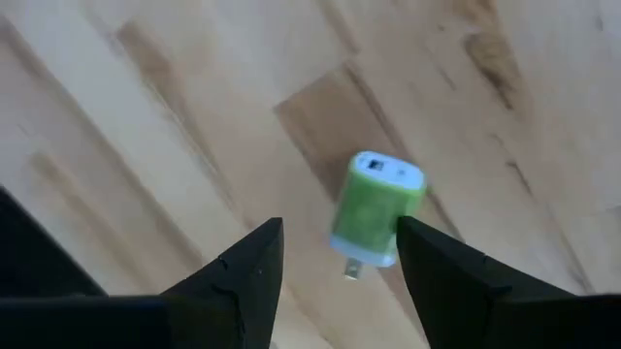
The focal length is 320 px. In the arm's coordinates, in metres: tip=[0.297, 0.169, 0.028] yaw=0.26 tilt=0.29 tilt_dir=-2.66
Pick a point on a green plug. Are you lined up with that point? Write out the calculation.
Green plug: at (376, 209)
Spot straight below the gripper: (350, 216)
Offset right in the picture: about 0.010 m
Offset up in the picture: about 0.005 m
Picture right, in the arm's axes = (cos(yaw), sin(yaw)) = (cos(0.26), sin(0.26)) = (0.966, 0.257)
Picture up, in the arm's axes = (-sin(yaw), cos(yaw)) = (-0.257, 0.966)
Move = offset right * picture right + offset up * picture up = 0.010 * (0.966, 0.257) + 0.005 * (-0.257, 0.966) = (0.008, 0.007) m
New position = tip + move = (0.297, 0.169) + (0.008, 0.007) = (0.305, 0.176) m
Distance to move = sqrt(0.008^2 + 0.007^2) = 0.011 m
Lined up (within 0.02 m)? 0.011 < 0.02, so yes
